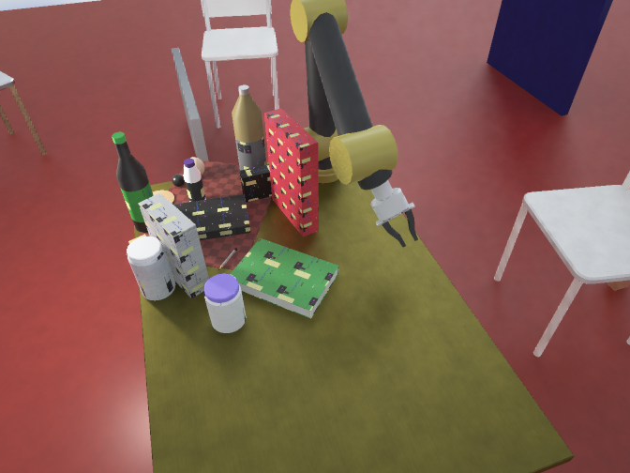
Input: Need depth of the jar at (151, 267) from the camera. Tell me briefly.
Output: In this image, the depth of the jar at (151, 267) is roughly 1.11 m.
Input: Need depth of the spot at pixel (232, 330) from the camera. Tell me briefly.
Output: In this image, the depth of the spot at pixel (232, 330) is roughly 1.11 m.
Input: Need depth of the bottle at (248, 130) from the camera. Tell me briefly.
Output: In this image, the depth of the bottle at (248, 130) is roughly 1.40 m.
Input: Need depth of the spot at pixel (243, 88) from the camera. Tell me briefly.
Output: In this image, the depth of the spot at pixel (243, 88) is roughly 1.35 m.
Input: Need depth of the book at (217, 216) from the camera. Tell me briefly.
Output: In this image, the depth of the book at (217, 216) is roughly 1.38 m.
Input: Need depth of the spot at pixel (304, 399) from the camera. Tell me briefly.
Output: In this image, the depth of the spot at pixel (304, 399) is roughly 1.00 m.
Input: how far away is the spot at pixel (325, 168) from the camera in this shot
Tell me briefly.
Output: From the viewpoint of this photo, the spot at pixel (325, 168) is 1.53 m away.
